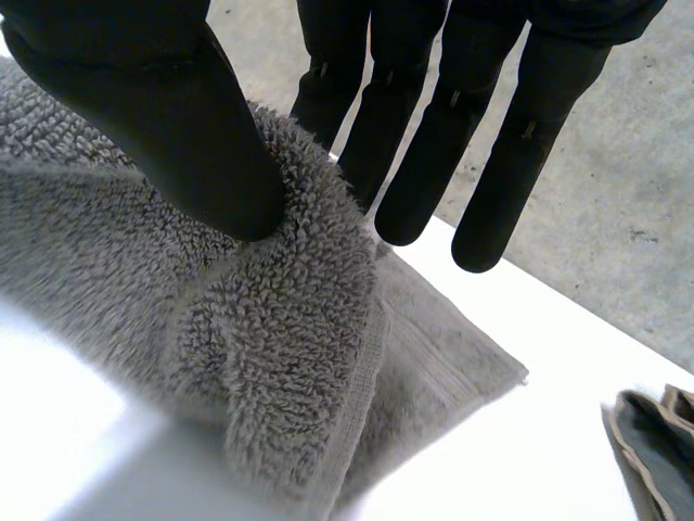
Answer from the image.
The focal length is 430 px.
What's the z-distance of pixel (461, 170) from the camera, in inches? Its depth is about 21.8 in.
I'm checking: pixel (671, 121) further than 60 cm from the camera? no
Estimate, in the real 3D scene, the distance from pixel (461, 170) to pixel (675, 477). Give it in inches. About 15.5 in.
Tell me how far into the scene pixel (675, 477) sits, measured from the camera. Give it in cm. I'd say 24.2 cm.
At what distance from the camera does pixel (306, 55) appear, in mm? Roughly 587 mm.
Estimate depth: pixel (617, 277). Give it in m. It's about 0.517 m away.
